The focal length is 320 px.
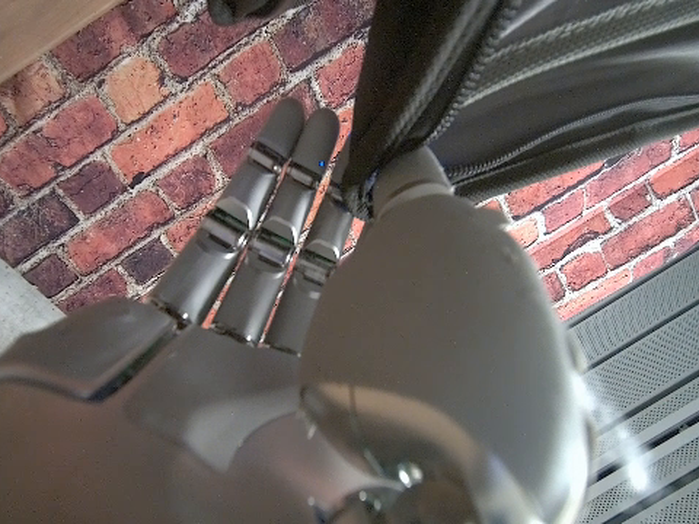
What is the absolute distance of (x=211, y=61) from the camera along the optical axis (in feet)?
1.54

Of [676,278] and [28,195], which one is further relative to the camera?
[676,278]

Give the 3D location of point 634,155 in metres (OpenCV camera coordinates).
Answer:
(0.533, -0.186, 0.695)

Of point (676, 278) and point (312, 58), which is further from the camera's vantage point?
point (676, 278)

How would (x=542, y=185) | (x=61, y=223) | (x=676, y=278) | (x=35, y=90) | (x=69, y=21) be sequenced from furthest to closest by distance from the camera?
(x=676, y=278), (x=542, y=185), (x=61, y=223), (x=35, y=90), (x=69, y=21)

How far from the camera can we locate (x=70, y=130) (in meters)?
0.45

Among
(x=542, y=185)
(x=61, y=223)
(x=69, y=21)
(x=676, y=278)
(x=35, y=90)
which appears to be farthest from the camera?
(x=676, y=278)

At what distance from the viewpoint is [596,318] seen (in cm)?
147.2

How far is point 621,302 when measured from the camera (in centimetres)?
147.7

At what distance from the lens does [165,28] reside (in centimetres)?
44.1

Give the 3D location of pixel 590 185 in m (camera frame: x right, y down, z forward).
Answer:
(0.457, -0.135, 0.693)

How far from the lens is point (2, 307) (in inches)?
19.29

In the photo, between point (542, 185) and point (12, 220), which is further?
point (542, 185)

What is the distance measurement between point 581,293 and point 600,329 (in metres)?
0.89

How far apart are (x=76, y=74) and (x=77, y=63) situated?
0.048 ft

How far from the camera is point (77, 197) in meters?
0.47

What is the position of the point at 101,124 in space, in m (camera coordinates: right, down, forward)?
(-0.379, -0.194, 0.455)

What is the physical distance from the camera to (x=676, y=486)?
1.11 m

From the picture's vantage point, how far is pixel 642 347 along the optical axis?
1.35 metres

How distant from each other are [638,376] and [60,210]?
69.93 inches

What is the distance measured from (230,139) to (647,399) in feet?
5.09

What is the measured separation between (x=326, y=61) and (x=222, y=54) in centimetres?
15.8

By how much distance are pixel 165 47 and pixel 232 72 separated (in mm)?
96
